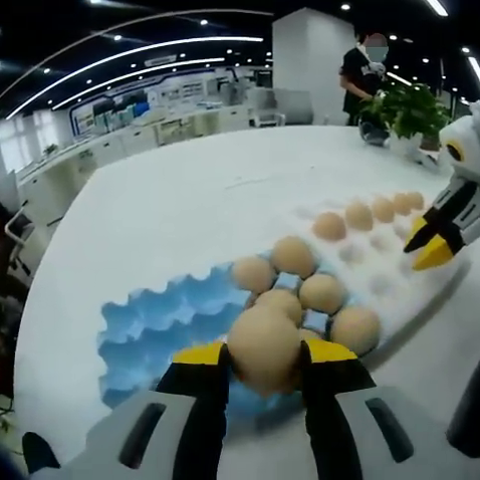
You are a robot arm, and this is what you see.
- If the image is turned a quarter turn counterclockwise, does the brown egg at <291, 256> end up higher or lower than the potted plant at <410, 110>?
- lower
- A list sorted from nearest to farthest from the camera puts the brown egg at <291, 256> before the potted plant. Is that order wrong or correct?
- correct
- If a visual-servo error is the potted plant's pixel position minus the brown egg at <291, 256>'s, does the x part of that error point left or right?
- right
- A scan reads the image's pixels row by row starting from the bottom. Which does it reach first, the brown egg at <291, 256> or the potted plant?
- the brown egg
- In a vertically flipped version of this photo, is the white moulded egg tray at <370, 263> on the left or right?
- right
